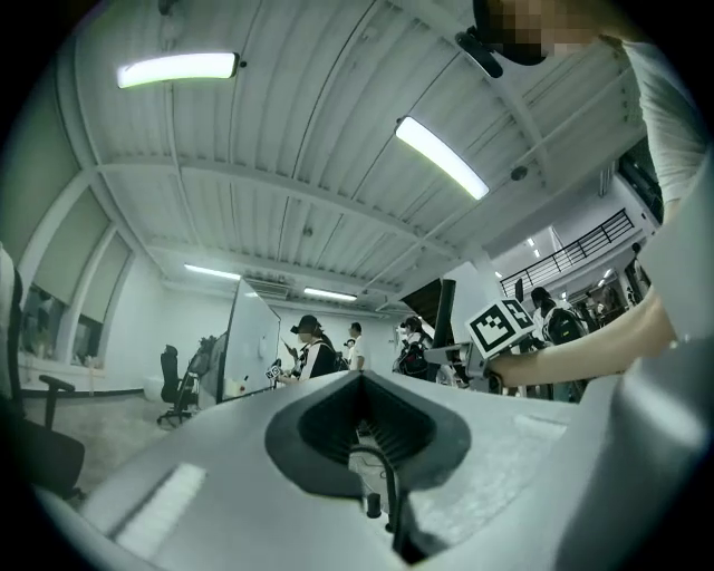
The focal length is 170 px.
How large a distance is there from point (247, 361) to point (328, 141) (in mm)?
2021

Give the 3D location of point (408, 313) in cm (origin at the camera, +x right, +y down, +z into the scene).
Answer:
(138.4, 81.3, 457.3)

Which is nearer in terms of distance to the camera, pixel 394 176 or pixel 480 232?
pixel 394 176

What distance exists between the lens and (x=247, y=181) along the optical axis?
130.9 centimetres

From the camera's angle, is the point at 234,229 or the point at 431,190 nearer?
the point at 431,190

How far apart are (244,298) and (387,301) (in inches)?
133.11

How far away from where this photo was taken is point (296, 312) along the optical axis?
381.5 centimetres

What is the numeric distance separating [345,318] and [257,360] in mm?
3152

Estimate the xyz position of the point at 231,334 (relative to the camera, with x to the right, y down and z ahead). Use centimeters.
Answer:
(-83.9, 32.1, 92.1)

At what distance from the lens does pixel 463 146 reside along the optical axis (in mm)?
1233

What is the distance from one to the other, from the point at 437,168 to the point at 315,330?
2.059 metres

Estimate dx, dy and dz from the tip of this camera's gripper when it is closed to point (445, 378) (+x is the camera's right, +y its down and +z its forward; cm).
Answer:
(83.5, 86.5, 130.5)

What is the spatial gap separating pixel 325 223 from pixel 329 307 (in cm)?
236.7

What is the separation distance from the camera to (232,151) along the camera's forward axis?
1146mm

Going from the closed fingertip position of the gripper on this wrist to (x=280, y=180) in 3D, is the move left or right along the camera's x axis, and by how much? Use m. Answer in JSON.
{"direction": "left", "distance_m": 0.822}

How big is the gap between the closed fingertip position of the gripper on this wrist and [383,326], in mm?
4852

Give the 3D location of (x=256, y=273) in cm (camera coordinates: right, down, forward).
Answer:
(-215.3, -23.6, 316.2)

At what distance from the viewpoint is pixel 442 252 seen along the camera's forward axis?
2.532 m

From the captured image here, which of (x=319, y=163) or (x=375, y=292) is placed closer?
(x=319, y=163)

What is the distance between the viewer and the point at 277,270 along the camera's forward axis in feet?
9.285

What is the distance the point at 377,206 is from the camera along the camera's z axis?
199.5 cm

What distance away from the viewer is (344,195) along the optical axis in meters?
1.826

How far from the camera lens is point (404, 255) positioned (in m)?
2.631

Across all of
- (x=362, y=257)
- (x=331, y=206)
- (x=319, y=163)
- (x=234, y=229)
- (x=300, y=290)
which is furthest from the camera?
(x=300, y=290)

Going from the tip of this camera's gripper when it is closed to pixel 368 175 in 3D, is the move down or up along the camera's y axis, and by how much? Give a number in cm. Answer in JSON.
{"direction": "up", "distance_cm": 122.7}

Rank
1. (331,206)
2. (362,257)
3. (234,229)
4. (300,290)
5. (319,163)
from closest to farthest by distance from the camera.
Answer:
(319,163)
(331,206)
(234,229)
(362,257)
(300,290)

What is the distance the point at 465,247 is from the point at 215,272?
4405mm
